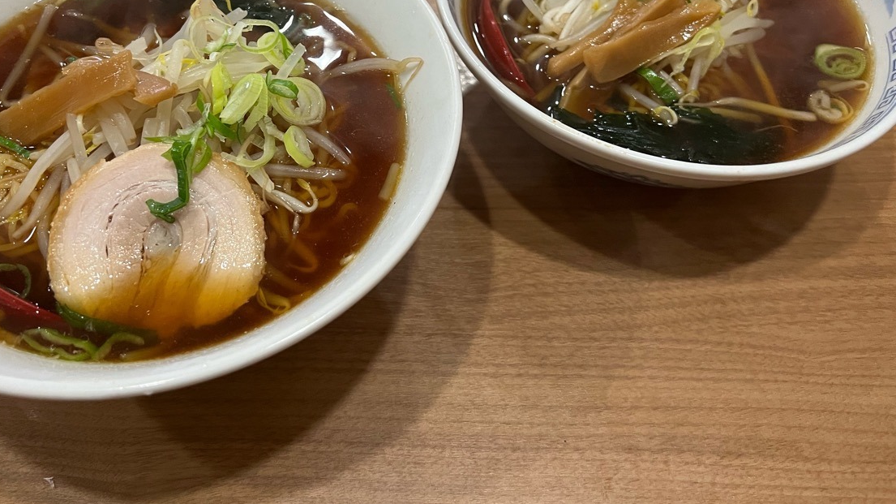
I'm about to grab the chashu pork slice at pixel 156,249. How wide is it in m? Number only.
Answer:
0.067
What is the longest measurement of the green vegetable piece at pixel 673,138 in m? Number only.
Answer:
0.088
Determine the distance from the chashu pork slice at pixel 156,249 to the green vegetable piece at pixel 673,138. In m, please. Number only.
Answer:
0.192
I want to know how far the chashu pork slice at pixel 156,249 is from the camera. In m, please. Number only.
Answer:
0.261
